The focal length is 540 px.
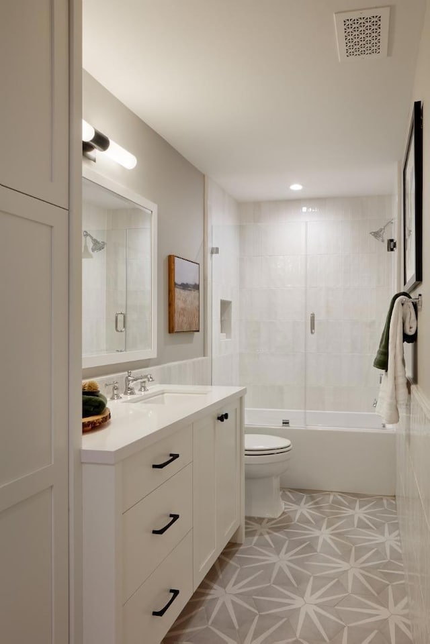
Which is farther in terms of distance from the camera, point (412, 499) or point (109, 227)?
point (109, 227)

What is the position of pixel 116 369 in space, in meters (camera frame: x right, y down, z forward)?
(-0.49, 0.24, 2.69)

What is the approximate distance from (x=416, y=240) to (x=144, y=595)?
158 centimetres

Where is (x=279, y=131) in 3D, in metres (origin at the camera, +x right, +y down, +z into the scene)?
(0.38, -1.11, 3.16)

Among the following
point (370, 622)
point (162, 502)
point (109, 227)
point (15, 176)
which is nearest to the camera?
point (15, 176)

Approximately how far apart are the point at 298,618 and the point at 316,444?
6.01 feet

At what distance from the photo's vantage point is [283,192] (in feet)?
15.3

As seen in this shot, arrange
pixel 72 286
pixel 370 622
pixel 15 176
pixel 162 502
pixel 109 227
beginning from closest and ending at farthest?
1. pixel 15 176
2. pixel 72 286
3. pixel 162 502
4. pixel 370 622
5. pixel 109 227

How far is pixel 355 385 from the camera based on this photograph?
408cm

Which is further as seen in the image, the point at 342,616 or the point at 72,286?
the point at 342,616

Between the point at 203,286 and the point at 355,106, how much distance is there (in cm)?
178

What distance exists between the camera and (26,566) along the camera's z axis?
129 cm

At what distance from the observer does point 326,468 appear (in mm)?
3920

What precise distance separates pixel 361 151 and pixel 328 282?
100 centimetres

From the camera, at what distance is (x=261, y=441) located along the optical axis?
11.5ft

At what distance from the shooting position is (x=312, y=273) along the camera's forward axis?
414cm

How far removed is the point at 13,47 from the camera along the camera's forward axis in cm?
126

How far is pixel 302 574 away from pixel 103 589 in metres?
1.40

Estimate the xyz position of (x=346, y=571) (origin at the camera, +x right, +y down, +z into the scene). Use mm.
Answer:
(632, 1200, 2611)

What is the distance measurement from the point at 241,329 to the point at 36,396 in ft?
9.91

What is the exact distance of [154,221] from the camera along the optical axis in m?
3.12

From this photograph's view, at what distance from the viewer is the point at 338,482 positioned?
3887 mm
